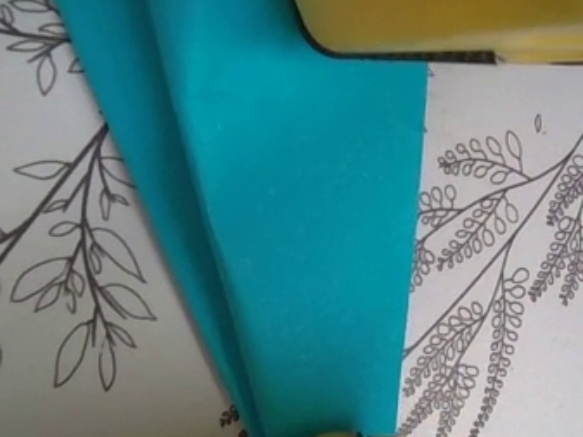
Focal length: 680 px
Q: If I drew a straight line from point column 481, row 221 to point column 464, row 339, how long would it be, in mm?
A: Somewhere around 19 mm.
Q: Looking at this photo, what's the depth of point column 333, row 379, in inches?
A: Its depth is about 3.7 in.
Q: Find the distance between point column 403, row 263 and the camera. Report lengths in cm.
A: Its depth is about 9.9 cm.
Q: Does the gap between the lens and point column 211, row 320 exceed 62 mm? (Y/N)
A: Y
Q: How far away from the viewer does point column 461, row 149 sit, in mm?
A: Roughly 107 mm from the viewpoint.
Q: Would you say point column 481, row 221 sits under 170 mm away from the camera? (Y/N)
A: Y
